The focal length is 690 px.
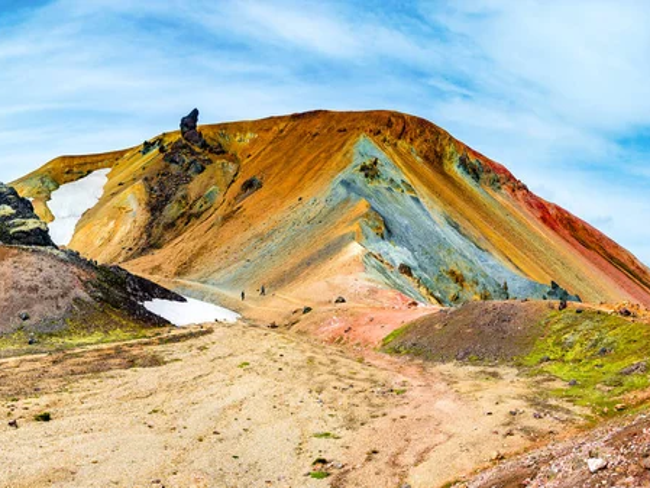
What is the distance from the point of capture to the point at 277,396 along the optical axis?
33.1 meters

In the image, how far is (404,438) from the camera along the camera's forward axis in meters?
25.3

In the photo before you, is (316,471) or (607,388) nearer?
(316,471)

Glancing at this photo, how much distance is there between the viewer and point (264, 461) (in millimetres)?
23177

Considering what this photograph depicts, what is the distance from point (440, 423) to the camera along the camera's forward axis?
26.9 meters

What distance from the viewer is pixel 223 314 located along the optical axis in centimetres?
6981

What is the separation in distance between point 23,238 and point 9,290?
1476cm

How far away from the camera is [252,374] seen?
38.4m

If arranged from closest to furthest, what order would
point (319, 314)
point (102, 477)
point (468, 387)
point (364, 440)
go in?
1. point (102, 477)
2. point (364, 440)
3. point (468, 387)
4. point (319, 314)

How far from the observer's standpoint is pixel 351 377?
38.3 meters

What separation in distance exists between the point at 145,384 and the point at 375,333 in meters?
21.0

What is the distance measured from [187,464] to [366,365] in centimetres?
2108

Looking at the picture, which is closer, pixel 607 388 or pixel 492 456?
pixel 492 456

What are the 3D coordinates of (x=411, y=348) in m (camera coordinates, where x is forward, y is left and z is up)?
(45.44, -5.66, -6.82)

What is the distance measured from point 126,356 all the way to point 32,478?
933 inches

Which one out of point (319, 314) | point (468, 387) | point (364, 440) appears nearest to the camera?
point (364, 440)

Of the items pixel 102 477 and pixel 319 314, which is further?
pixel 319 314

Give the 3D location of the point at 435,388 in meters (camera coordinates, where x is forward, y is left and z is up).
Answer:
(34.02, -5.37, -7.08)

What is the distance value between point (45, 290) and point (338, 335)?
23604 mm

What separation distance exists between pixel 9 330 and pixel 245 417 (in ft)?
92.6

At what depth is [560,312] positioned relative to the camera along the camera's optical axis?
41.5 m

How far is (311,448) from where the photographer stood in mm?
24638

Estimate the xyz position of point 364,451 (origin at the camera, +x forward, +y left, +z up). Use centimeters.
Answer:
(2408, -135, -719)
